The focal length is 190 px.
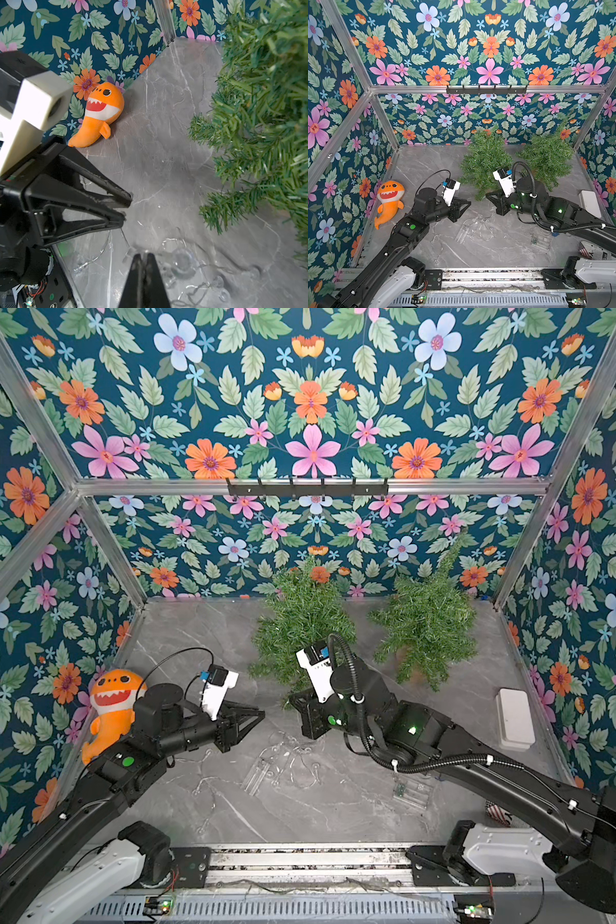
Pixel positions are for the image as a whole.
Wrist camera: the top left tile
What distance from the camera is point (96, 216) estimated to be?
0.17m

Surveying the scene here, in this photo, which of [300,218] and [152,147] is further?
[152,147]

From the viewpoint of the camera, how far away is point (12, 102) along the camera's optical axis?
120 millimetres

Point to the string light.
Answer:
[182,261]

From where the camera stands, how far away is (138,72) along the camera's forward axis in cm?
76.0

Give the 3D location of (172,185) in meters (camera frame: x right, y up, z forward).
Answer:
(0.039, -0.064, 0.425)

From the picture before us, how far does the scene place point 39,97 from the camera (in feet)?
0.39

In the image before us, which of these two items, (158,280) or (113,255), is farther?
(113,255)

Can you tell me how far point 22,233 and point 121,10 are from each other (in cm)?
68.4

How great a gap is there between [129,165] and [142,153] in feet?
0.15

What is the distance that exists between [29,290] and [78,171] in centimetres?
38.5

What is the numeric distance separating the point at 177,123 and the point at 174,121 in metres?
0.01

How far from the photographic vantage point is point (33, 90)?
0.12 meters

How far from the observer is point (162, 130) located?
517 millimetres

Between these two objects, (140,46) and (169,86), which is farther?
(140,46)

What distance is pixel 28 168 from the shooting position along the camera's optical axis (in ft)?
0.51

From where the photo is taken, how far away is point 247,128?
0.17 m

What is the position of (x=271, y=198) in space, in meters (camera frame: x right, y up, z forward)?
(0.119, -0.042, 0.206)
